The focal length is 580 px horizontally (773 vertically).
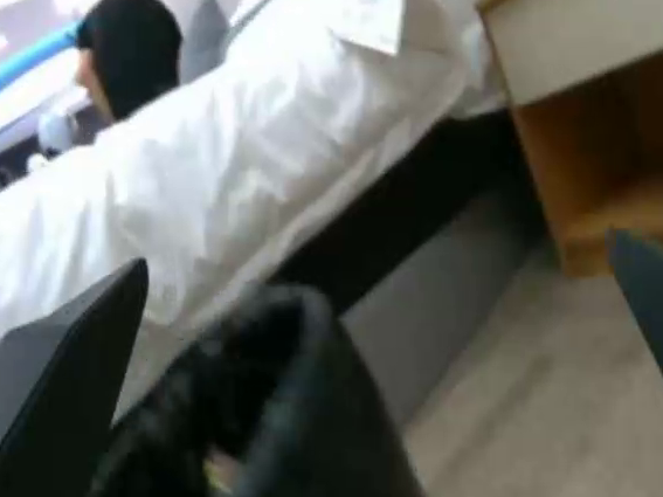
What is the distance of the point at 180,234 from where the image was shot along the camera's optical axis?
78.9 cm

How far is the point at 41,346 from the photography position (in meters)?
0.099

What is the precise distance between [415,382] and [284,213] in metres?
0.346

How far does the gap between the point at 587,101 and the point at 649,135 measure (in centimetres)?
15.8

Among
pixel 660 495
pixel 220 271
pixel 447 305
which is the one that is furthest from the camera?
pixel 447 305

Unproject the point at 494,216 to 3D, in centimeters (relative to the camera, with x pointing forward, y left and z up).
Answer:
(120.9, -34.0, 5.1)

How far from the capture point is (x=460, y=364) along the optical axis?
3.530ft

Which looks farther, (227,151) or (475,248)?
(475,248)

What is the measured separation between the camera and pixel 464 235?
3.754 feet

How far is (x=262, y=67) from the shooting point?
2.957ft

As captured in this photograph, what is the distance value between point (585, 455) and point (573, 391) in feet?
0.412

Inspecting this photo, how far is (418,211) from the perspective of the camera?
1054 mm

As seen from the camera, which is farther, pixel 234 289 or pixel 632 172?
pixel 632 172

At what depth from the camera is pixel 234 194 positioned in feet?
2.713

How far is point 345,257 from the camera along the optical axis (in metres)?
0.967

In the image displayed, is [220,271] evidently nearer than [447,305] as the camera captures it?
Yes

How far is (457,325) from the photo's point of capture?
43.60 inches

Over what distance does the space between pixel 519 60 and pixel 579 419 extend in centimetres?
47.1

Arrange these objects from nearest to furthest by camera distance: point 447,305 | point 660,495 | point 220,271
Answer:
1. point 660,495
2. point 220,271
3. point 447,305

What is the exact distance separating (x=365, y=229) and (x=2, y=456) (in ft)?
2.992

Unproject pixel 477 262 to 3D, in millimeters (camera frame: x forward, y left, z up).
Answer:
(1163, -293, -20)

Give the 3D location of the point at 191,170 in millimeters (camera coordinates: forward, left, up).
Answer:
(810, 198, 84)

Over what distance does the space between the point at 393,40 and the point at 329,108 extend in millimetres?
128
